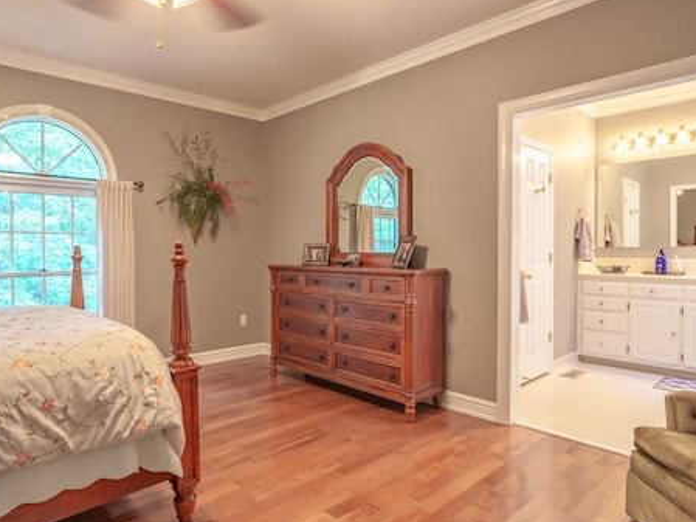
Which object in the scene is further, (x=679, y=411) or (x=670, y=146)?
(x=670, y=146)

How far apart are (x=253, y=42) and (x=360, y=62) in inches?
36.6

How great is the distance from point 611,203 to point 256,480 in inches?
181

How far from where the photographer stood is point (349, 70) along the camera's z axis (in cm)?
402

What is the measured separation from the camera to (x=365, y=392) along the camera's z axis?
3765 millimetres

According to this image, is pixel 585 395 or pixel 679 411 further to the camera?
pixel 585 395

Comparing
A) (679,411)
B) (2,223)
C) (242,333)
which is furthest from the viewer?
(242,333)

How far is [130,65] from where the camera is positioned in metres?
3.72

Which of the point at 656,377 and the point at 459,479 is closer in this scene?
the point at 459,479

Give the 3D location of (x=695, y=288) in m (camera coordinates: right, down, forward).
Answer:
(2.97, 0.24, 4.33)

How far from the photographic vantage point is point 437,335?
3535 millimetres

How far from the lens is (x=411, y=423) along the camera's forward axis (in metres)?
3.22

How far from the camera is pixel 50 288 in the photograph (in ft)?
12.3

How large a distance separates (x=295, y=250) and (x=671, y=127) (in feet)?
12.7

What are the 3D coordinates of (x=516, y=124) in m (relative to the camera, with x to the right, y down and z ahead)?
(1.12, -0.92, 3.24)

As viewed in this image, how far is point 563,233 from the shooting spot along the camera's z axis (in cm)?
483

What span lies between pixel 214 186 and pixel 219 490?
311 cm

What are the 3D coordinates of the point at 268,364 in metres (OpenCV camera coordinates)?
(-0.82, 1.06, 4.73)

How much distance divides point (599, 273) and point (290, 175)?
11.1 ft

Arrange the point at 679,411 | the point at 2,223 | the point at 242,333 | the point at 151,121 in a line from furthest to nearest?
the point at 242,333
the point at 151,121
the point at 2,223
the point at 679,411

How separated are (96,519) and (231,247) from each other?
322 cm

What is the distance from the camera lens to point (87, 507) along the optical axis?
170 centimetres

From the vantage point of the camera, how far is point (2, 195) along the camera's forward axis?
11.4ft
